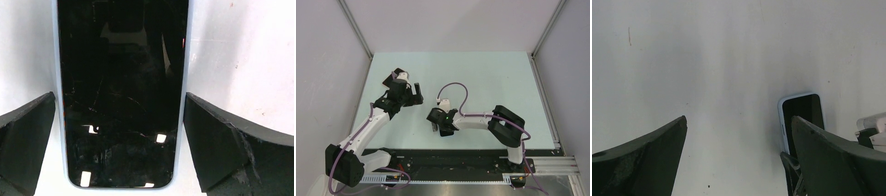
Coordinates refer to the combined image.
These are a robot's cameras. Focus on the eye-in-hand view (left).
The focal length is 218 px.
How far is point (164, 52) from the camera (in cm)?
12.9
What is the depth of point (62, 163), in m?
0.16
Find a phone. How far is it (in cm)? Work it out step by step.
Position in the image: (122, 64)
Endpoints: (56, 63), (187, 65)
Apparent span = sqrt((187 - 56)^2 + (65 - 63)^2) = 131 px
Real span ≈ 8.1 cm
Distance from the camera = focal length * real span / apparent span = 218 * 8.1 / 131 = 13.5 cm
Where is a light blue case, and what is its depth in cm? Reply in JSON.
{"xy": [56, 50], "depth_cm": 13.2}
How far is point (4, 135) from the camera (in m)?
0.09
